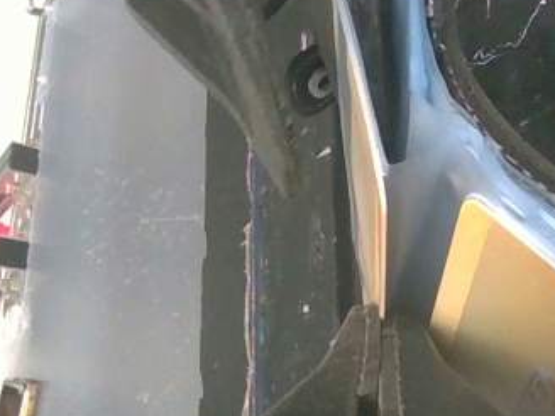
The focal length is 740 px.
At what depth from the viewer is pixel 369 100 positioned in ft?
0.420

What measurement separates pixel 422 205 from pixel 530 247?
0.068ft

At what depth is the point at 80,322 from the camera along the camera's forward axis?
0.606m

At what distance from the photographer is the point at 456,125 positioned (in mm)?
112

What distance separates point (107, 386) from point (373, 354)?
445 mm

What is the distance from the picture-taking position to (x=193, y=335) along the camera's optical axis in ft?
1.412

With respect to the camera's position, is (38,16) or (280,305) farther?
(38,16)

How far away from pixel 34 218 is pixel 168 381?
1.343 ft

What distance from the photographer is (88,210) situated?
25.71 inches

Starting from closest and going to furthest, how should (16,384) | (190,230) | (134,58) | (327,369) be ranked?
1. (327,369)
2. (190,230)
3. (134,58)
4. (16,384)

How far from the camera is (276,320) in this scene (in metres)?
0.365

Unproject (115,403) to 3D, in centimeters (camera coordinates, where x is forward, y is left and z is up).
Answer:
(50.6, 10.5, -13.0)

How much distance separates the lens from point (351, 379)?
98mm

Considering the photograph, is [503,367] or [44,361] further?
[44,361]

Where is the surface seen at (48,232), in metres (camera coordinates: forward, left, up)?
(0.741, 0.214, -0.024)

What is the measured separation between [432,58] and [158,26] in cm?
9.1

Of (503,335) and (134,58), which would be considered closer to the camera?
(503,335)

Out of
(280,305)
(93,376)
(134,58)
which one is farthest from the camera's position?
(134,58)

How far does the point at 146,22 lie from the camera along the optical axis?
0.193m

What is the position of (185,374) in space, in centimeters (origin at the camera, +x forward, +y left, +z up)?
(42.8, 5.1, -9.5)

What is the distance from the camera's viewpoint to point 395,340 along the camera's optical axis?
0.378 ft

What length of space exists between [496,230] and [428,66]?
32 mm
